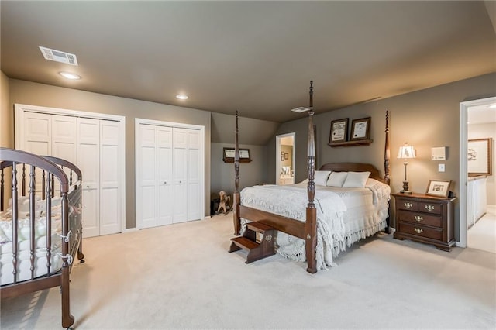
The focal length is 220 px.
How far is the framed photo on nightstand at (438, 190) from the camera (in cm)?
336.5
